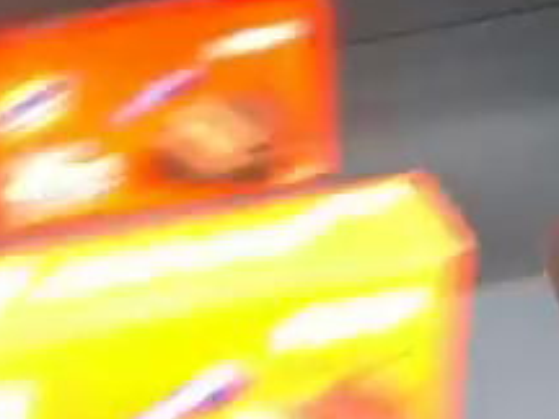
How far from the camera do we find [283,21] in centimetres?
40.5

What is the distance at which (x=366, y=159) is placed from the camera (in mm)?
461

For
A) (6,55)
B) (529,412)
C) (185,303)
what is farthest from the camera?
(6,55)

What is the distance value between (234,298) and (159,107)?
0.208m

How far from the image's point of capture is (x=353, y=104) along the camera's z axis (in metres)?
0.482

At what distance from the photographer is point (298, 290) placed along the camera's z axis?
221 millimetres

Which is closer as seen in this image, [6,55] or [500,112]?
[6,55]

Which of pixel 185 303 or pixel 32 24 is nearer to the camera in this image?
pixel 185 303

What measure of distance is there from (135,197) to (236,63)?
8.3 centimetres

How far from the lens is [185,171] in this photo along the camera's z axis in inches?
16.72

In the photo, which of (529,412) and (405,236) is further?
(529,412)

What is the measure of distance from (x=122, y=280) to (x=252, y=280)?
0.114 ft

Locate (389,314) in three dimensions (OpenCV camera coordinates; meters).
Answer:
(0.028, 0.028, 0.231)

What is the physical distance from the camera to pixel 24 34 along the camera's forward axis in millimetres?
405

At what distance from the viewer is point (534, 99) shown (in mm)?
506

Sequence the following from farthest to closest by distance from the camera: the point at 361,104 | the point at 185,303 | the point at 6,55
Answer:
the point at 361,104 > the point at 6,55 > the point at 185,303

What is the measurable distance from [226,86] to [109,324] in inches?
8.60

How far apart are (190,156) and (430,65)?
14.6cm

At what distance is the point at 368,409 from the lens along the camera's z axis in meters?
0.249

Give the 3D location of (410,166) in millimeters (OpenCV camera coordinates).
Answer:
(65, -21, 455)

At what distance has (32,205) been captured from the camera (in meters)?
0.415

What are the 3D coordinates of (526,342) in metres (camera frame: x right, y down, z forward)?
(0.093, 0.052, 0.338)

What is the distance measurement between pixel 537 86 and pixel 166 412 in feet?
1.130
